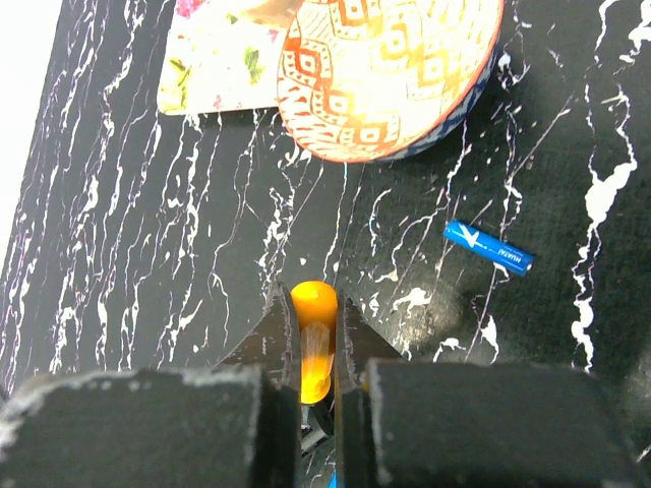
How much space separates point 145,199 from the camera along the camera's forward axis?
386 millimetres

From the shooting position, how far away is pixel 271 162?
0.293m

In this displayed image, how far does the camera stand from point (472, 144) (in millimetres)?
209

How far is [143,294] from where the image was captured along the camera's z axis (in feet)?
1.209

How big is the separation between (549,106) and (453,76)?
0.163ft

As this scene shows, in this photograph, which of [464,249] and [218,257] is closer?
[464,249]

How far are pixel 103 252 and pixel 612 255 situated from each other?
1.453ft

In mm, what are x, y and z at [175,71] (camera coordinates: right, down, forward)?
(-143, -164, 366)

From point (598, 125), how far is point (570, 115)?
0.51 inches

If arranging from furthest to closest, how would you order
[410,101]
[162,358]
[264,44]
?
[162,358] > [264,44] > [410,101]

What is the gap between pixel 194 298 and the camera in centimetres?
32.5

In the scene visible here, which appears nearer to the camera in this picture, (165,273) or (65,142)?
(165,273)

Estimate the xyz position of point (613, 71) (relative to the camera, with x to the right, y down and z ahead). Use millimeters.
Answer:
(127, -79, 176)

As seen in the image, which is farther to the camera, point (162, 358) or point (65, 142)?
point (65, 142)

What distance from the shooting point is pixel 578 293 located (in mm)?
174

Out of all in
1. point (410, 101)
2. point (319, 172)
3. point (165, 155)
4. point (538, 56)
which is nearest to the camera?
point (538, 56)

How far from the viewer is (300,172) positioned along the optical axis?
27.5cm

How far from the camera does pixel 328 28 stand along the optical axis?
224 mm

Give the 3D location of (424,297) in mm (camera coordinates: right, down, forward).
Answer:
(51, 26, 214)

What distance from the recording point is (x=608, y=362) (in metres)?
0.165

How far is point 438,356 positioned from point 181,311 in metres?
0.221

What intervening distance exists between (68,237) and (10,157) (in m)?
0.239

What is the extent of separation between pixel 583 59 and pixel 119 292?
0.411m
